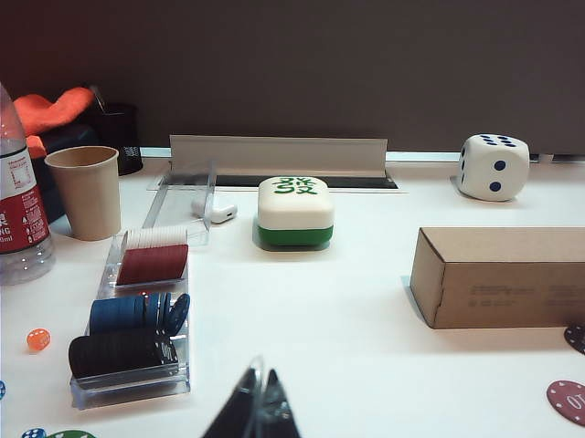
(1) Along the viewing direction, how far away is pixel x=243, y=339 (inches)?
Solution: 13.5 inches
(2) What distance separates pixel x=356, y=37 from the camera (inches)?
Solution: 26.1 inches
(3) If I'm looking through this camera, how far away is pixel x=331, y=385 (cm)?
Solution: 30.3 centimeters
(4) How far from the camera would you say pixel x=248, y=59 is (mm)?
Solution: 671 millimeters
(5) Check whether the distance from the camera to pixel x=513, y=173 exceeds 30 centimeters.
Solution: yes
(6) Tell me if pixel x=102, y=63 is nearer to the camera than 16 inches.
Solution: no
